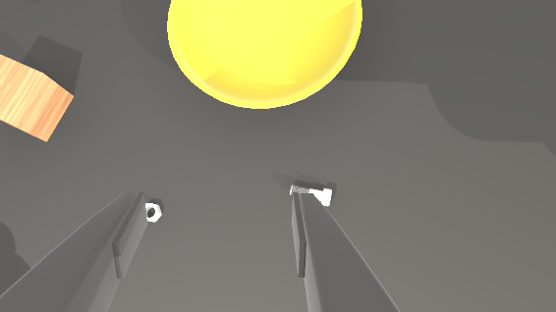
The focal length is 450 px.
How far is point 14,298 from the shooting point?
80mm

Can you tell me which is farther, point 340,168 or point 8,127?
point 8,127

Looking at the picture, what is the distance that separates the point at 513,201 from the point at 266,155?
133 mm

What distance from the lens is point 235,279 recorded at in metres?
0.241

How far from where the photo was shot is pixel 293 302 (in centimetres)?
23.5

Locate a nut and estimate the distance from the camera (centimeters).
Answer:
[156, 214], 24.9 centimeters

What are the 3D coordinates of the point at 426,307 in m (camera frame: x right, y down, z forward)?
(0.075, 0.077, 0.229)

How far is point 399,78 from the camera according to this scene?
26.3cm

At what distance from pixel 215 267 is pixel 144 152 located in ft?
0.262

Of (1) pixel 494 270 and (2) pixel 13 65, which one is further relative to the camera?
(2) pixel 13 65

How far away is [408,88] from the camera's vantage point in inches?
10.29

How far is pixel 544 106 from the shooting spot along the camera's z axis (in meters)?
0.252

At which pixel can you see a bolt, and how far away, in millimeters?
(319, 193), 242 millimeters

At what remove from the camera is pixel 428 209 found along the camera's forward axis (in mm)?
242

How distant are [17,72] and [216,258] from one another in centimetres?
15.2

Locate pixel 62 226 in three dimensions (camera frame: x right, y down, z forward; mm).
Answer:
(-124, 40, 258)

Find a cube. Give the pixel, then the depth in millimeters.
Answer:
(21, 97), 246 millimeters

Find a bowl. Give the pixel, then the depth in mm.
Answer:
(263, 37), 274 mm

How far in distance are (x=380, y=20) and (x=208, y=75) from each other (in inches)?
4.28

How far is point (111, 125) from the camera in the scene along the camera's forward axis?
27.2cm

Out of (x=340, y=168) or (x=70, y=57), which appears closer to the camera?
(x=340, y=168)
